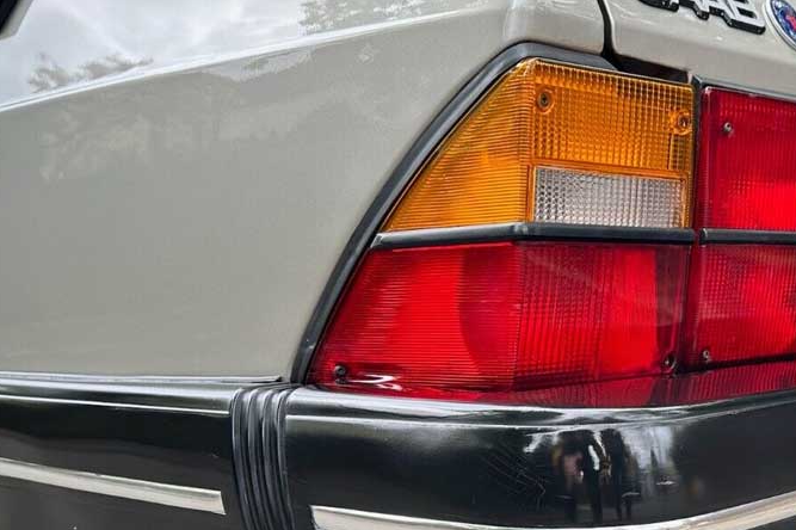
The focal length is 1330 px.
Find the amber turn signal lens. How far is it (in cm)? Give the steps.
Location: (562, 153)
Opposite edges: (405, 193), (691, 130)
Size in the image = √((691 − 405)² + (193 − 130)²) = 293 px
Physical size ≈ 23.9 cm
Distance = focal length × physical size / size in the image = 1330 × 23.9 / 293 = 108.5 cm
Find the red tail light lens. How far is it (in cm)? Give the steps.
Location: (505, 316)
Opposite edges: (327, 334), (679, 300)
Size in the image = √((679 − 327)² + (334 − 300)²) = 354 px
Physical size ≈ 29.3 cm
Distance = focal length × physical size / size in the image = 1330 × 29.3 / 354 = 110.1 cm
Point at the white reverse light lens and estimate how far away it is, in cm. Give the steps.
Location: (606, 199)
Opposite edges: (534, 193), (682, 205)
Size in the image = √((682 − 534)² + (205 − 193)²) = 148 px
Physical size ≈ 12.4 cm
Distance = focal length × physical size / size in the image = 1330 × 12.4 / 148 = 111.4 cm
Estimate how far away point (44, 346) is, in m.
1.353
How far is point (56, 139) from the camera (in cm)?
131.5
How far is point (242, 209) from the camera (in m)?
1.169
